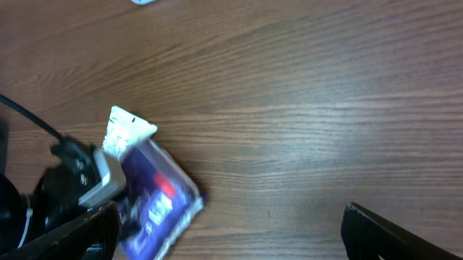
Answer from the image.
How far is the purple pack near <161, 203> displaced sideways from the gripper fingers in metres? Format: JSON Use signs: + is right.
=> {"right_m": -0.086}
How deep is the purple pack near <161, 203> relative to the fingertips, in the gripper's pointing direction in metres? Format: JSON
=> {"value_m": 0.158}
